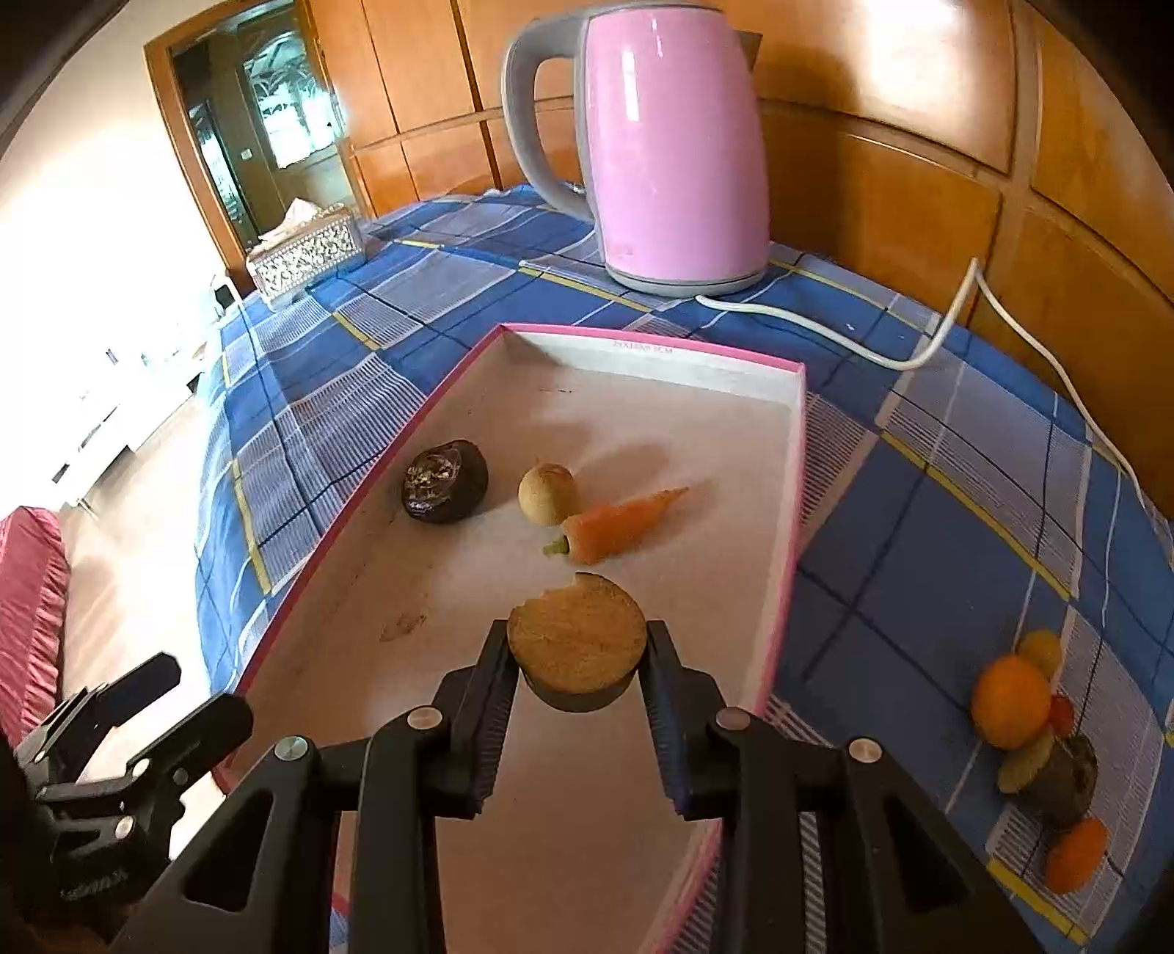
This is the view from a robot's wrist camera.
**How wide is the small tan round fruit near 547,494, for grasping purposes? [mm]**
25 millimeters

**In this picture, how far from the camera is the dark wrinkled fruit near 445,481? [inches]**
7.7 inches

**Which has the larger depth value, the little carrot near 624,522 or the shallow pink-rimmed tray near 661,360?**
the shallow pink-rimmed tray

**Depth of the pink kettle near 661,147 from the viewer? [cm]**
22.2 centimeters

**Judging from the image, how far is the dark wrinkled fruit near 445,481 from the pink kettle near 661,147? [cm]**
25.5 centimeters

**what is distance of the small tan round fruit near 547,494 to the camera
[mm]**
187 millimeters

